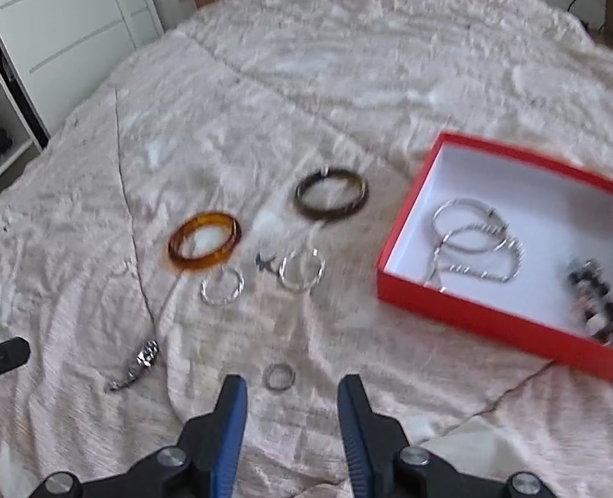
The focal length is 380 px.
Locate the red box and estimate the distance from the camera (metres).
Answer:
[507,322], 0.218 metres

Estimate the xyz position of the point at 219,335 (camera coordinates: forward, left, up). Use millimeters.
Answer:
(288, 69, -68)

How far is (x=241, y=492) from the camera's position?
20.2 centimetres

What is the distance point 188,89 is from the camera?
28.59 inches

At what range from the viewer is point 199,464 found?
70mm

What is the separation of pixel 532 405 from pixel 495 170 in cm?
24.5

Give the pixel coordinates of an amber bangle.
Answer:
(204, 243)

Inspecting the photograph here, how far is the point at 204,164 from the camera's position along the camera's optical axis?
1.550 ft

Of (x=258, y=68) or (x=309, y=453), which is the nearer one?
(x=309, y=453)

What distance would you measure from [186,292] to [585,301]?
13.45 inches

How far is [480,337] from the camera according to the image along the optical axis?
0.793 ft

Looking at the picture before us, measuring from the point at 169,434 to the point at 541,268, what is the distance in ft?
1.07

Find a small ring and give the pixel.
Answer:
[280,378]

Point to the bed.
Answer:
[421,57]

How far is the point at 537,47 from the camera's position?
68.7 centimetres

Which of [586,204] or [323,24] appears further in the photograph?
[323,24]

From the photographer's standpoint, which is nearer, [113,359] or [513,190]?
[113,359]

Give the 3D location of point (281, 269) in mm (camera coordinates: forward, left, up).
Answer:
(318, 21, -18)

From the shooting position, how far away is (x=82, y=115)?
883 mm

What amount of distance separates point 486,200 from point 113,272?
38.3 cm

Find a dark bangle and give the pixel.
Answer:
(330, 196)

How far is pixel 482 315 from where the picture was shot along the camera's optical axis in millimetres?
228
